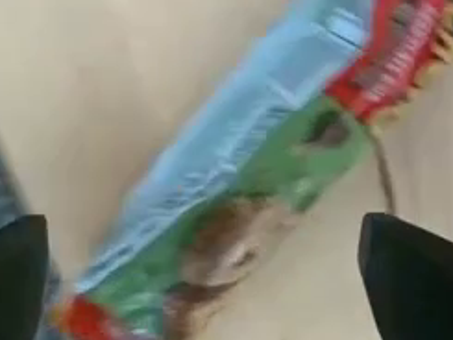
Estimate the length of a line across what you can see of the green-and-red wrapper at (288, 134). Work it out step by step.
Physical size ≈ 3.5 cm
Opposite edges: (227, 77), (337, 179)
Size in pixels = √((337 − 227)² + (179 − 77)²) = 150 px
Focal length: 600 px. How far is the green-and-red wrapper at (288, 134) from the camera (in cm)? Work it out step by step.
Distance from the camera = focal length × physical size / size in pixels = 600 × 3.5 / 150 = 14.0 cm
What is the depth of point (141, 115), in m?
0.157
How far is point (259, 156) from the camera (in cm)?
13.0
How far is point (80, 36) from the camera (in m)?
0.157
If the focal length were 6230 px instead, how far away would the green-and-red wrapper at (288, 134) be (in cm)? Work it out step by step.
Distance from the camera = focal length × physical size / size in pixels = 6230 × 3.5 / 150 = 145.4 cm
